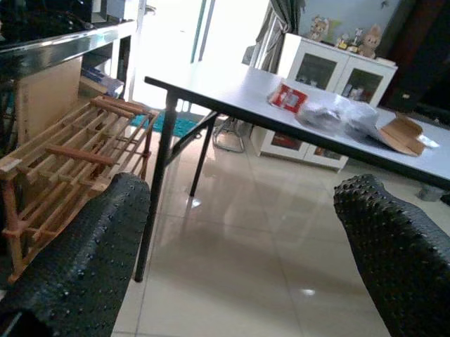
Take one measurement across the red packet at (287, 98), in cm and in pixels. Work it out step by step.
Actual size: about 4.8 cm
Endpoints: (283, 108), (292, 88)
Size in the image = sqrt((292 - 283)^2 + (108 - 88)^2) = 22 px
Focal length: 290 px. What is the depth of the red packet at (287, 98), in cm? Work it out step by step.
Distance from the camera = focal length * actual size / size in the image = 290 * 4.8 / 22 = 63.3 cm
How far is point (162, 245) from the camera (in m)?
1.081
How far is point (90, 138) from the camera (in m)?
0.861
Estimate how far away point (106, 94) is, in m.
1.127
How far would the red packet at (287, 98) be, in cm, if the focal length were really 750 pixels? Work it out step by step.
Distance from the camera = focal length * actual size / size in the image = 750 * 4.8 / 22 = 163.6 cm
